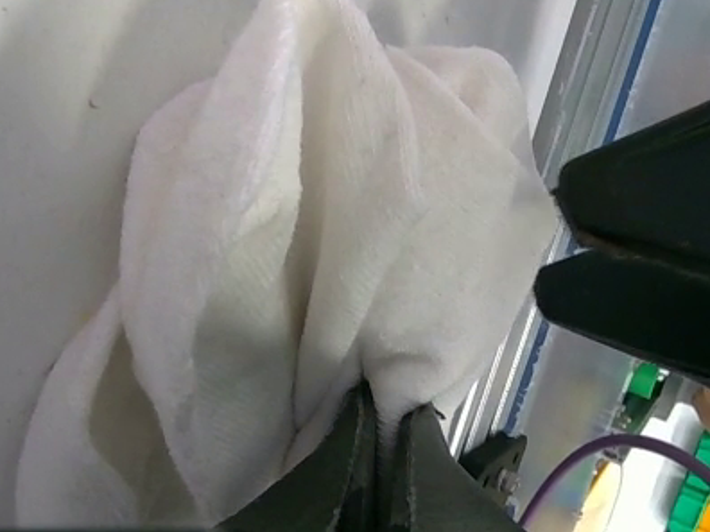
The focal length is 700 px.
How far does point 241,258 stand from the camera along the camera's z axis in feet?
0.323

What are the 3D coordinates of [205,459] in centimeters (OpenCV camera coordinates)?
(-2.4, 3.1, 11.2)

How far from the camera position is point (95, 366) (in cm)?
10.0

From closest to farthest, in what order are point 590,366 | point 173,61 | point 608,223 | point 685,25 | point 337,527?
1. point 337,527
2. point 173,61
3. point 608,223
4. point 685,25
5. point 590,366

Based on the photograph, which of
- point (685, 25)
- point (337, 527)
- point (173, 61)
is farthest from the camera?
point (685, 25)

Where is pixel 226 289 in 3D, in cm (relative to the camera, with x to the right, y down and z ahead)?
(-1.7, 0.3, 9.9)

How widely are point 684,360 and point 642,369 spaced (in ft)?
2.176

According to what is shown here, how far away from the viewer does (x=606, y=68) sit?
0.269m

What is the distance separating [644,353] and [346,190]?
94 millimetres

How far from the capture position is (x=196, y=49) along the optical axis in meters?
0.102

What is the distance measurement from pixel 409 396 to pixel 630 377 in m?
0.683

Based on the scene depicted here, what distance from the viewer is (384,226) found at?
0.116 metres

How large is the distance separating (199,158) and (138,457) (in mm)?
51

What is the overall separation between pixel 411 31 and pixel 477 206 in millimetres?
40

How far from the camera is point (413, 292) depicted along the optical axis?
0.130m

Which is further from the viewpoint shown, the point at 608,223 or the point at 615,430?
the point at 615,430

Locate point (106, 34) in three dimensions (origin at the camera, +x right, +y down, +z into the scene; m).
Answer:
(-0.029, -0.028, 0.089)

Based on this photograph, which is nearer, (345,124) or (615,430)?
(345,124)

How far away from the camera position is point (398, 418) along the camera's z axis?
0.124m

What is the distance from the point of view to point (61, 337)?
0.098 meters

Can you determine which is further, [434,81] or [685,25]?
[685,25]

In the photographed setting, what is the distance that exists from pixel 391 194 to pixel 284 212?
2.1 centimetres

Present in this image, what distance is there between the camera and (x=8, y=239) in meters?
0.087
